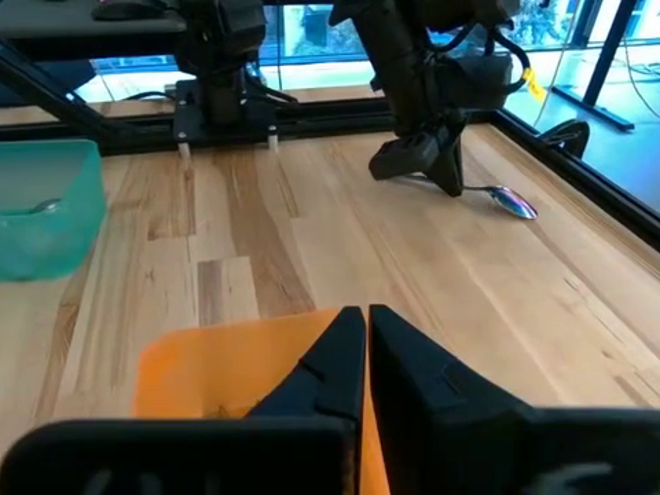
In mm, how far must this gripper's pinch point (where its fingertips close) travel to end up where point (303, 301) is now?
240

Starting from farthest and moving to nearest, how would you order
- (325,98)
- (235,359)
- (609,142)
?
(609,142), (325,98), (235,359)

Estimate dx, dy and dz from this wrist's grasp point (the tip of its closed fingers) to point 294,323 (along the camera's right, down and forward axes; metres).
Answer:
(-0.029, 0.024, 0.144)

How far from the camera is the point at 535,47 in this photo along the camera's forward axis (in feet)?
11.35

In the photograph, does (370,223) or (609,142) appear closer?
(370,223)

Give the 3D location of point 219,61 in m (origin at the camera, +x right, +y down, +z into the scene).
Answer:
(-0.121, -0.204, 0.485)

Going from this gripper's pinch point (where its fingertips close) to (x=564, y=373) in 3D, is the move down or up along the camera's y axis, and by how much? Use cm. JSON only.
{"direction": "down", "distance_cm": 6.6}

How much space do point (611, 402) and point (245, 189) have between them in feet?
1.20

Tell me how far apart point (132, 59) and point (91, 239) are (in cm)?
56.0

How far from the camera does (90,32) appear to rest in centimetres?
75.3

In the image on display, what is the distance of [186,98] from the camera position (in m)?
0.59

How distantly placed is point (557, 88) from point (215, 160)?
10.966 ft

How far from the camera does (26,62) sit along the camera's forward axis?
1.608ft

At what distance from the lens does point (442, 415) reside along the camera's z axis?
5.8 centimetres

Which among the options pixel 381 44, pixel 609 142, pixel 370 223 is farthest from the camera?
pixel 609 142

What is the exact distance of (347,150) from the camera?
0.55m

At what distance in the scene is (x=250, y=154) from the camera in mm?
537

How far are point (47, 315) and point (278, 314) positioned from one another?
0.563ft

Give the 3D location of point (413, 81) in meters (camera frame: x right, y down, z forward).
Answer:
(0.073, -0.146, 0.395)

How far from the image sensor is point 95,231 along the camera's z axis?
1.323ft

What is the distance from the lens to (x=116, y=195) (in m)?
0.46

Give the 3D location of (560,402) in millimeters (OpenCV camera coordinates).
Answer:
(146, 98, 284)

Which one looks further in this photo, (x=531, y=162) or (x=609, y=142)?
(x=609, y=142)

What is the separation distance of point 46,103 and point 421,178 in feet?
1.38

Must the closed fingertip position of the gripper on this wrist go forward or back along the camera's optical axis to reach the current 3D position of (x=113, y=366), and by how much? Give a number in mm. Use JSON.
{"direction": "forward", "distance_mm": 184}

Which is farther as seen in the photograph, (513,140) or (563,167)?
(513,140)

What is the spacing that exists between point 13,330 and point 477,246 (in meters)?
0.38
